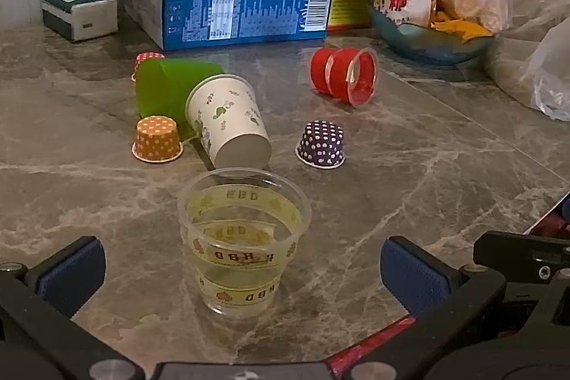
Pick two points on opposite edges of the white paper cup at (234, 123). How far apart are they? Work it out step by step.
Actual size ≈ 6.0 cm
Endpoints: (197, 135), (261, 115)
Size in pixels = √((261 - 197)² + (135 - 115)²) = 67 px
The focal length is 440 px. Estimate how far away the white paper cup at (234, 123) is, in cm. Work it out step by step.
Depth = focal length · actual size / size in pixels = 440 · 6.0 / 67 = 39.4 cm
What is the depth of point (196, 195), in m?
0.264
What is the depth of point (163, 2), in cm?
62.6
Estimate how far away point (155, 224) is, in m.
0.342
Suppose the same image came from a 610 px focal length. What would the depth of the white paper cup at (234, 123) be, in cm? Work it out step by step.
Depth = focal length · actual size / size in pixels = 610 · 6.0 / 67 = 54.6 cm
